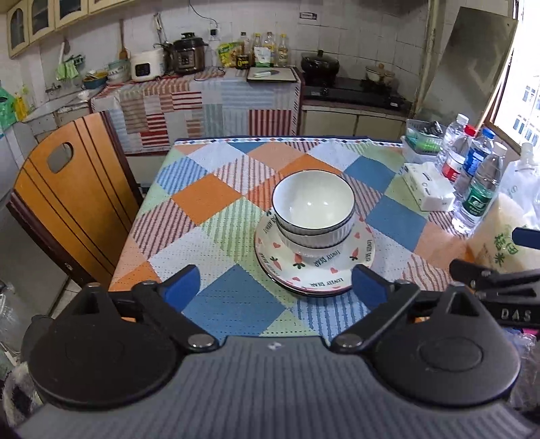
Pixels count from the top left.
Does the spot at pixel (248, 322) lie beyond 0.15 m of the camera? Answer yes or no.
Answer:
yes
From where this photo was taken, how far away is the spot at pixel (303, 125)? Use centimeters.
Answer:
It's about 146.1 cm away.
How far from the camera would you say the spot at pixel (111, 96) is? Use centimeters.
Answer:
Looks like 121.8 cm.
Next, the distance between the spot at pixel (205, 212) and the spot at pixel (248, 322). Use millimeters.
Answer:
approx 255 mm
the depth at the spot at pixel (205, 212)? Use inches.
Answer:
It's about 20.2 in away.
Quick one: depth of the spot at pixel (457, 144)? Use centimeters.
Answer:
48.9 cm from the camera.
